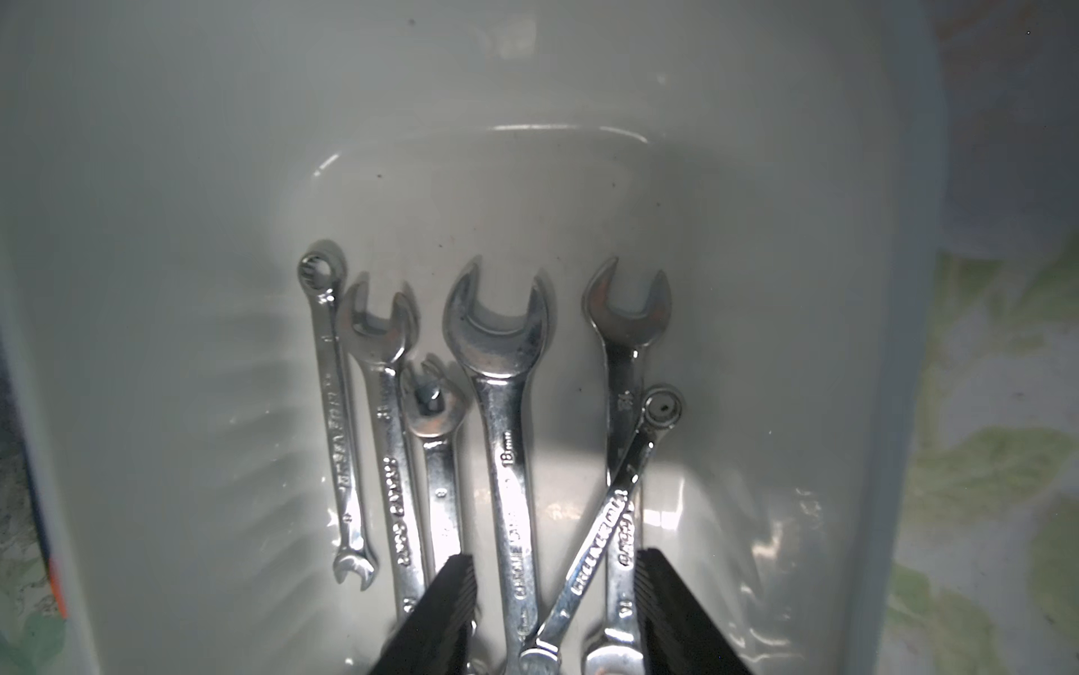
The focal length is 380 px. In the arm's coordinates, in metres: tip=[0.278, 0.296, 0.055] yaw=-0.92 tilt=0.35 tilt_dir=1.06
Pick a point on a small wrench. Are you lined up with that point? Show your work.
Small wrench: at (661, 411)
Going straight down, the gripper lands at: (562, 479)
Gap right in the image ≈ 0.032 m
Gap up in the image ≈ 0.026 m
Image right, in the arm's axes = (cos(yaw), sin(yaw)) = (cos(-0.92), sin(-0.92)) = (0.606, -0.796)
Image up, in the arm's axes = (-sin(yaw), cos(yaw)) = (0.796, 0.606)
Move = gap right × image right + gap up × image up = 0.032 × (0.606, -0.796) + 0.026 × (0.796, 0.606) = (0.040, -0.010) m
New position = tip + move = (0.278, 0.296) + (0.040, -0.010) = (0.318, 0.286) m
Length of the move = √(0.040² + (-0.010)²) = 0.041 m
Lined up (within 0.02 m)? 0.041 ≥ 0.02, so no
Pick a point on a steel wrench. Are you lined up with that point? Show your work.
Steel wrench: at (627, 331)
Going straight down, the gripper lands at: (562, 479)
Gap right in the image ≈ 0.020 m
Gap up in the image ≈ 0.051 m
Image right, in the arm's axes = (cos(yaw), sin(yaw)) = (cos(-0.92), sin(-0.92)) = (0.606, -0.796)
Image up, in the arm's axes = (-sin(yaw), cos(yaw)) = (0.796, 0.606)
Move = gap right × image right + gap up × image up = 0.020 × (0.606, -0.796) + 0.051 × (0.796, 0.606) = (0.053, 0.015) m
New position = tip + move = (0.278, 0.296) + (0.053, 0.015) = (0.331, 0.311) m
Length of the move = √(0.053² + 0.015²) = 0.055 m
Lined up (within 0.02 m)? 0.055 ≥ 0.02, so no
